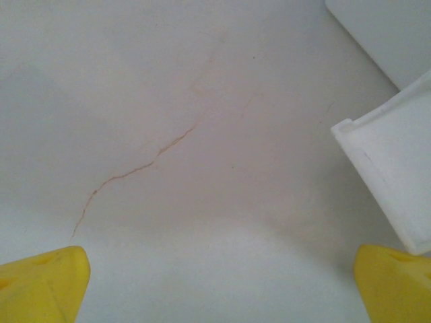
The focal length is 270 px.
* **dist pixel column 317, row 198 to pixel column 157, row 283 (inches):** 3.3
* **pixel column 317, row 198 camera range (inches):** 4.8
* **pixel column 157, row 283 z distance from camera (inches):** 4.9
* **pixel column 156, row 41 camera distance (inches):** 7.3
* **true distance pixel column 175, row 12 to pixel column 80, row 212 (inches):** 6.0
